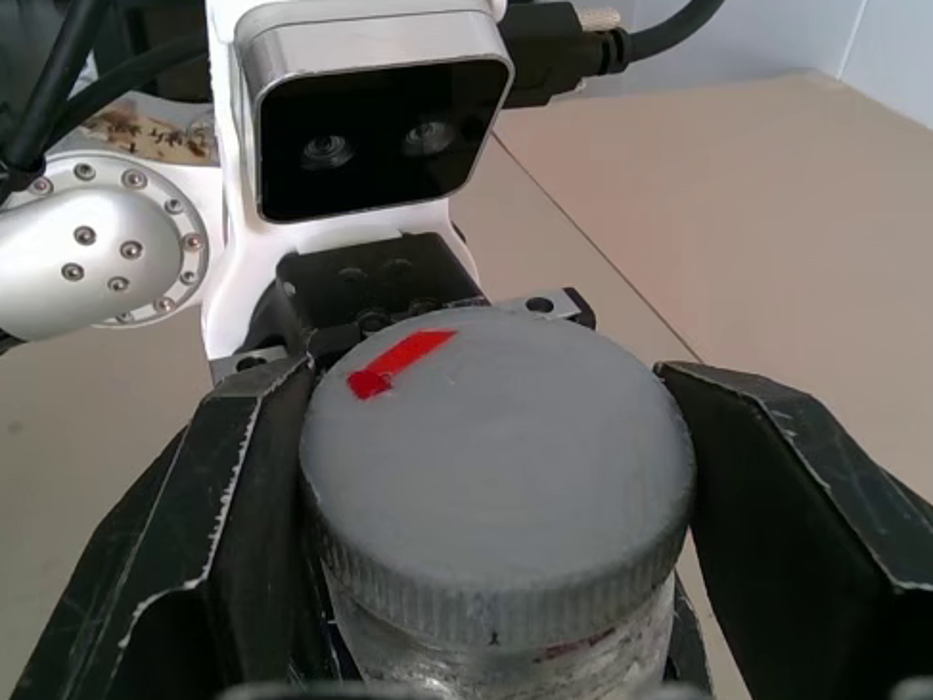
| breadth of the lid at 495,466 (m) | 0.042 |
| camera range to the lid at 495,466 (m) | 0.082 |
